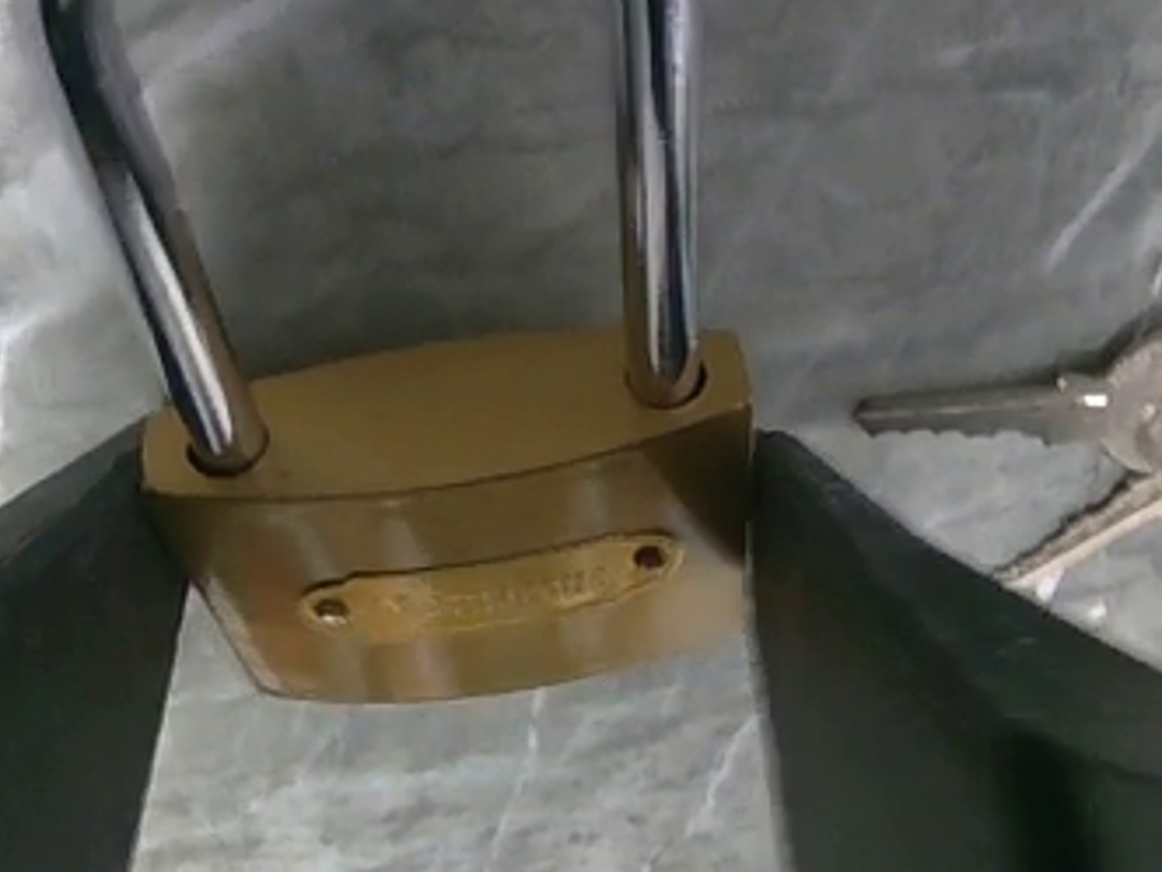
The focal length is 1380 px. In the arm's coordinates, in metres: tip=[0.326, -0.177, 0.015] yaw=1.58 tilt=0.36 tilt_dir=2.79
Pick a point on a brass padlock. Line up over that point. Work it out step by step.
Brass padlock: pixel (498, 513)
Going straight down, the gripper lands at: (473, 455)
Error right in the picture ≈ 0.000 m
Error up in the picture ≈ 0.010 m (measured in the arm's xy plane; from this camera angle, the point appears below the landing spot)
Picture right, in the arm's axes = (cos(yaw), sin(yaw)) = (cos(1.58), sin(1.58)) = (-0.009, 1.000)
Picture up, in the arm's axes = (-sin(yaw), cos(yaw)) = (-1.000, -0.009)
Move = error right × picture right + error up × picture up = 0.000 × (-0.009, 1.000) + 0.010 × (-1.000, -0.009) = (-0.010, 0.000) m
New position = tip + move = (0.326, -0.177) + (-0.010, 0.000) = (0.316, -0.177) m
Length of the move = √((-0.010)² + 0.000²) = 0.010 m
Lined up before the move (within 0.02 m)? 0.010 < 0.02, so yes
